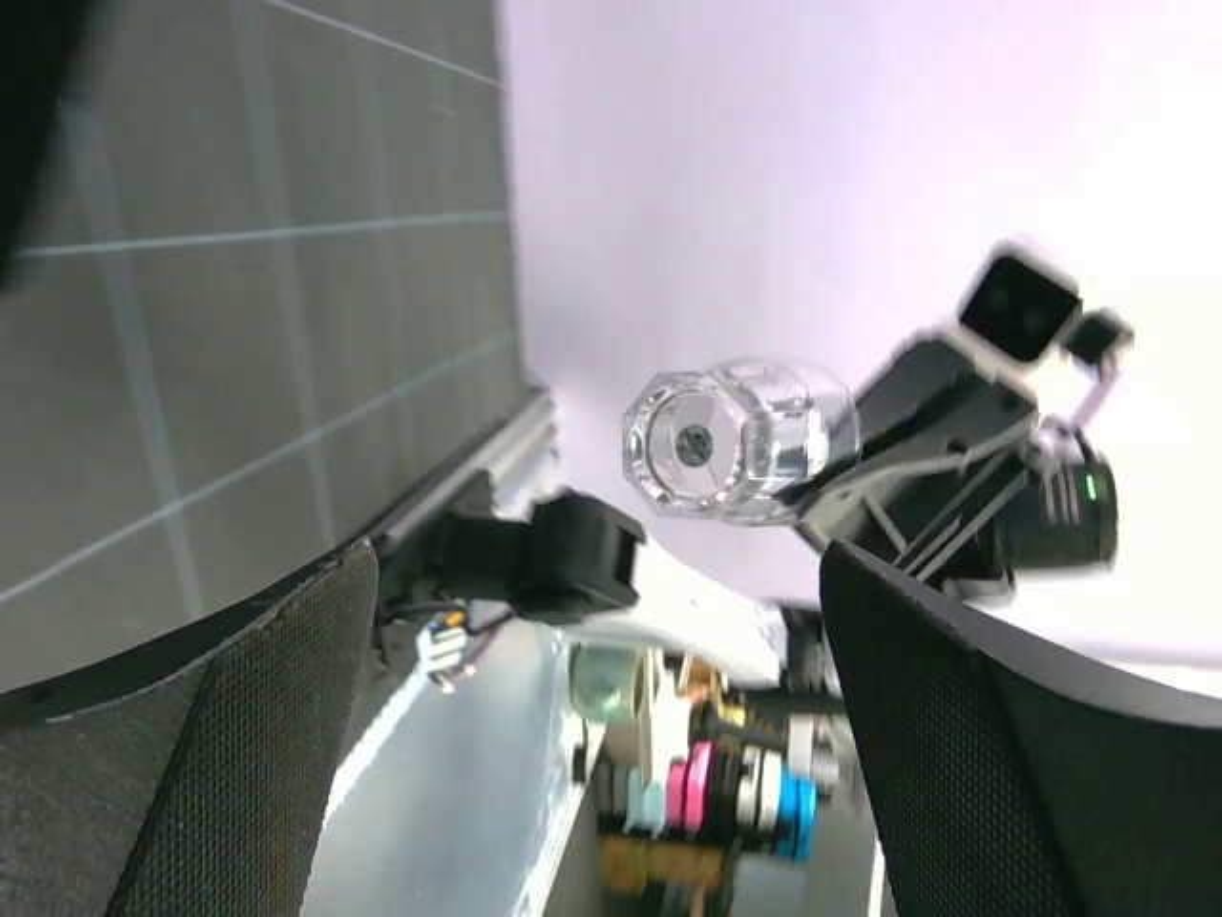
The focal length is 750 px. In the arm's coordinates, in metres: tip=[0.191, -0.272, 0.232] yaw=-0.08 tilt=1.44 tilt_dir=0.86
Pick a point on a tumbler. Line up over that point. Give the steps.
Tumbler: pixel (736, 440)
Spot straight below the gripper: left of the image
Error right in the image ≈ 0.072 m
Error up in the image ≈ 0.028 m
Image right, in the arm's axes = (cos(yaw), sin(yaw)) = (cos(-0.08), sin(-0.08)) = (0.997, -0.080)
Image up, in the arm's axes = (-sin(yaw), cos(yaw)) = (0.080, 0.997)
Move = error right · image right + error up · image up = 0.072 · (0.997, -0.080) + 0.028 · (0.080, 0.997) = (0.074, 0.022) m
Target = tip + move = (0.191, -0.272) + (0.074, 0.022) = (0.265, -0.250) m
Length of the move = √(0.074² + 0.022²) = 0.077 m
Lined up before the move (within 0.02 m)? 0.077 ≥ 0.02, so no
